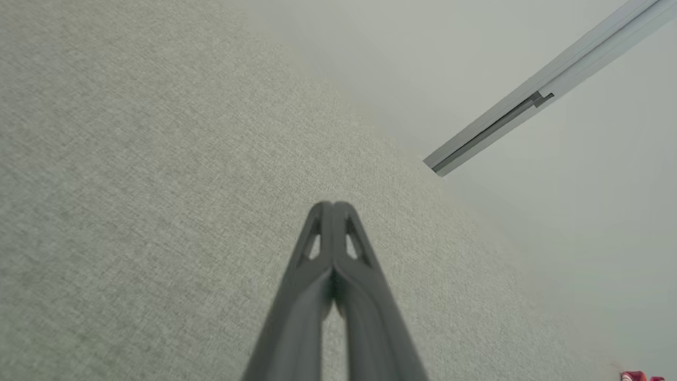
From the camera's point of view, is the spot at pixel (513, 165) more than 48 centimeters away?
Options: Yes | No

Yes

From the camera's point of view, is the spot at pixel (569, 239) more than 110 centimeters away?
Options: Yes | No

No

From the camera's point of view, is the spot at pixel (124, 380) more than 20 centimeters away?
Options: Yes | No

No

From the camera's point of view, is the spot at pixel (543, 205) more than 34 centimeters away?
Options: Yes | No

Yes

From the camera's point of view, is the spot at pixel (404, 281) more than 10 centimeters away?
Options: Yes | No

Yes

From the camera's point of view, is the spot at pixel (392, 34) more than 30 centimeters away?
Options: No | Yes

Yes

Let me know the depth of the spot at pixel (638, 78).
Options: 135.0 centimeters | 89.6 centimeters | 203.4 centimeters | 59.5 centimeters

59.5 centimeters

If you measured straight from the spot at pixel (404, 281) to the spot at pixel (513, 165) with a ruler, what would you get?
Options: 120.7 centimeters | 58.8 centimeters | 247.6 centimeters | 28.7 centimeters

58.8 centimeters

